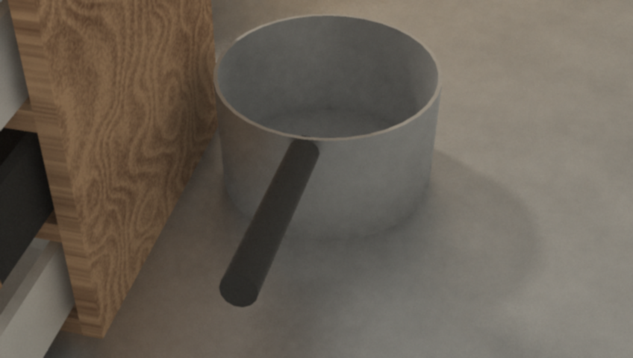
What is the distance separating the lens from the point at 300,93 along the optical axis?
0.843 metres

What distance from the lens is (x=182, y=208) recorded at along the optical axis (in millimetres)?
763

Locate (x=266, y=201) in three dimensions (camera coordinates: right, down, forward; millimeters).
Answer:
(-31, 13, 603)

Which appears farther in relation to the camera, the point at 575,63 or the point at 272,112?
the point at 575,63

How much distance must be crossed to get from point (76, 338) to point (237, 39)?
0.858 feet

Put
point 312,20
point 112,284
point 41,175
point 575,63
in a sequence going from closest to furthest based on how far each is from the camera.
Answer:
1. point 41,175
2. point 112,284
3. point 312,20
4. point 575,63

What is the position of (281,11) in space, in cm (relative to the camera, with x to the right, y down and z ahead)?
(-3.5, -16.8, 99.5)

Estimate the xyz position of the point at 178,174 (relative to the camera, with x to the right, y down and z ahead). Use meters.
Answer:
(-0.106, -0.003, 0.761)

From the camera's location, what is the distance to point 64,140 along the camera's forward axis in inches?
22.00

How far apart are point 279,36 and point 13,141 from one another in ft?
0.788

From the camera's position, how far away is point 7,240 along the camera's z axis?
56.1 cm

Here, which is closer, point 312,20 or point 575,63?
point 312,20

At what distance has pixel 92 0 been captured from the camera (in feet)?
1.857

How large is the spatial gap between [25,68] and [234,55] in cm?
26.4

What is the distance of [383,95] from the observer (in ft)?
2.721

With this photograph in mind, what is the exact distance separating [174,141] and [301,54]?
0.144 m

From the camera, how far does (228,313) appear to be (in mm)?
679

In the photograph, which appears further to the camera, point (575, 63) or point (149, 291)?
point (575, 63)

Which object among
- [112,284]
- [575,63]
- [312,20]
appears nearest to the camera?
[112,284]

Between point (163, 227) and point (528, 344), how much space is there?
0.280 m

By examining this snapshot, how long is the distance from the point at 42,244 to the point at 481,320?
310 mm

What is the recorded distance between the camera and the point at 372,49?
31.90 inches

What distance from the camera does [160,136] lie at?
0.710 m
